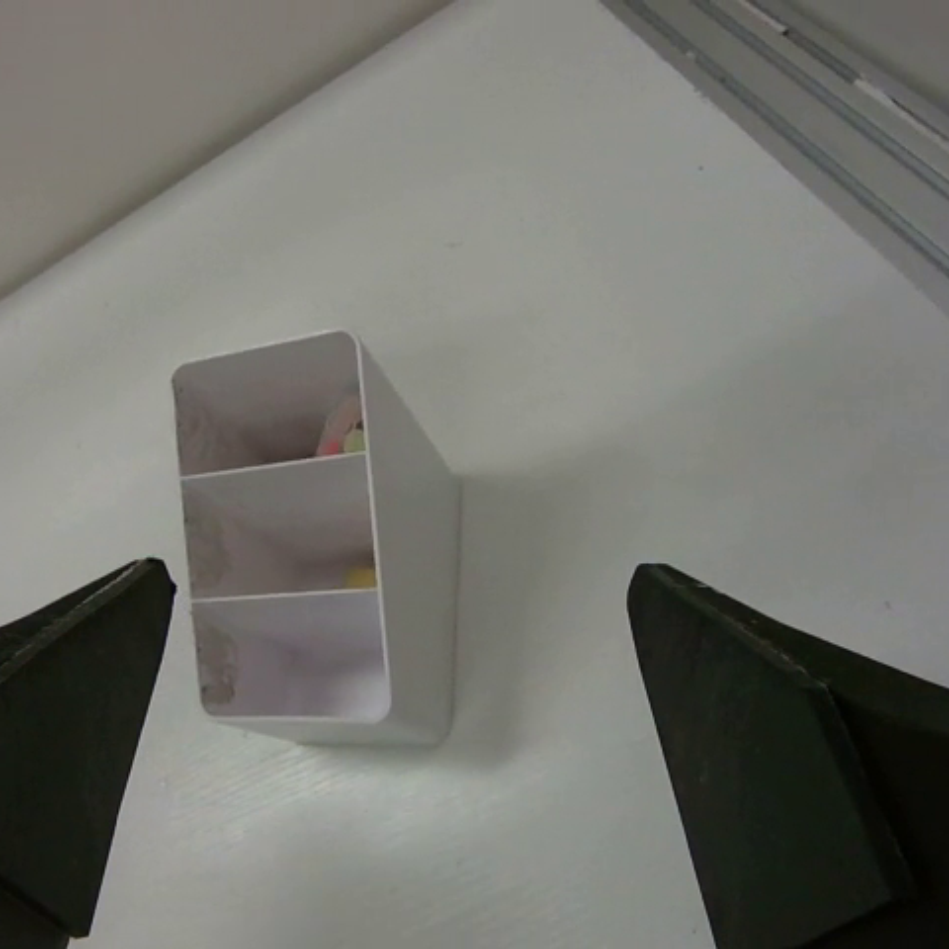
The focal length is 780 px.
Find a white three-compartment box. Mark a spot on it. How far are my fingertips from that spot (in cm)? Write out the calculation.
Where the fingertips would meet: pixel (394, 580), depth ≈ 14.9 cm
White three-compartment box: pixel (311, 661), depth ≈ 39.9 cm
Ahead = object depth − fingertip depth = 39.9 − 14.9 = 25.0 cm
Right of the fingertips ≈ -4.3 cm
Down from the fingertips ≈ 7.6 cm
Straight-line distance = √(ahead² + right² + down²) = √(25.0² + (-4.3)² + 7.6²) = 26.5 cm
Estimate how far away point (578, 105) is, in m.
0.508
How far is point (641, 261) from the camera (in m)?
0.433
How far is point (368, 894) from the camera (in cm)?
34.5
